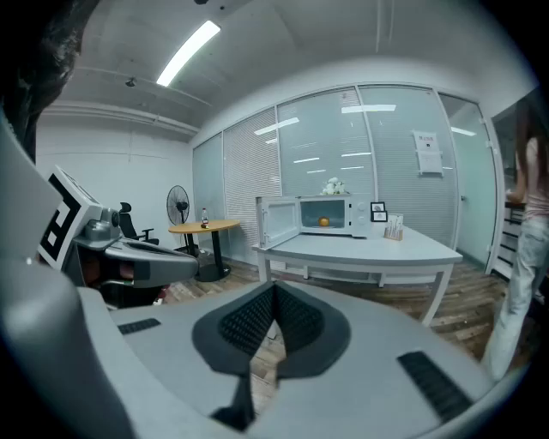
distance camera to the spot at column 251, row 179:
1.82 m
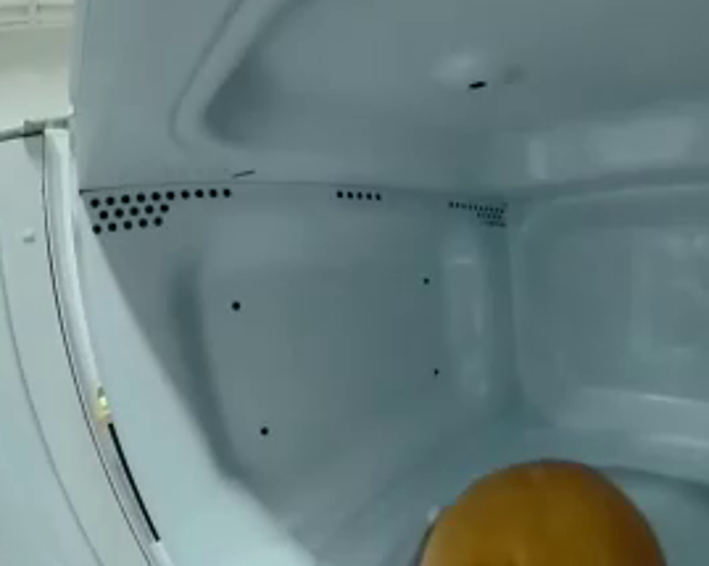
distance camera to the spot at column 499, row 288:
0.30 m
